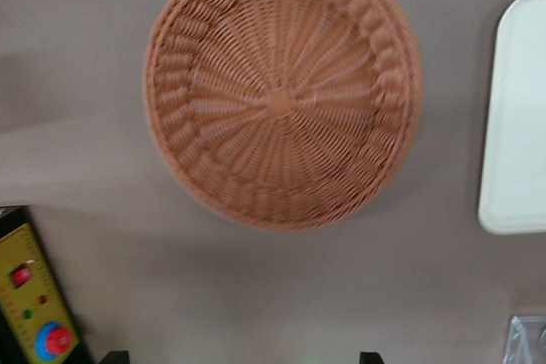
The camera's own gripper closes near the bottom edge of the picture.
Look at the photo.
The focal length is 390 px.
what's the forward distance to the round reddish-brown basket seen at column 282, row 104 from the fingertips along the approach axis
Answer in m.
0.31 m.
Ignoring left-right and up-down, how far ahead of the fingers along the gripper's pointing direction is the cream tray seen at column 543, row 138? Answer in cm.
30 cm.
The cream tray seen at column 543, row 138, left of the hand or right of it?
Right.
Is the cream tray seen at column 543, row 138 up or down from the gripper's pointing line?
Up.
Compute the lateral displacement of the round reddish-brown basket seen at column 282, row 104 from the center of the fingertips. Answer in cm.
2 cm to the right.
